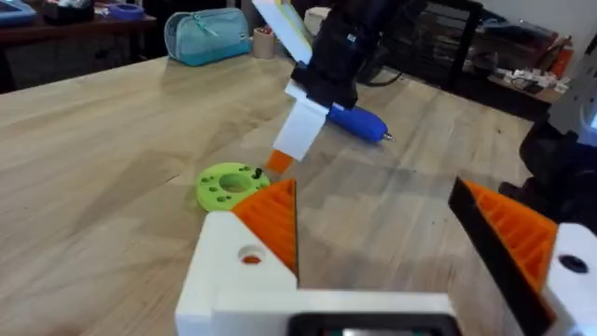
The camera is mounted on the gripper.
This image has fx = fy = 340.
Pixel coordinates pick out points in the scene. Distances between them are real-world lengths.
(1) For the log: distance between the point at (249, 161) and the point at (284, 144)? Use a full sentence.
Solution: From the point at (249, 161) to the point at (284, 144) it is 0.160 meters.
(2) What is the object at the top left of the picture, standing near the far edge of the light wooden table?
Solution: It is a teal zip-up pouch, like a pencil case.
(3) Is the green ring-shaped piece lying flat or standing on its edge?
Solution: Lying flat
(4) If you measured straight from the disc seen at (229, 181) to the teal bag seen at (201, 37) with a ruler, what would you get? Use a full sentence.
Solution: The real-world distance between the disc seen at (229, 181) and the teal bag seen at (201, 37) is approximately 0.453 meters.
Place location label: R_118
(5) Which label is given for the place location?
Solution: The place location is labelled R_118.
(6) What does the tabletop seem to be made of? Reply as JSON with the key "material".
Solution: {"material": "wood"}
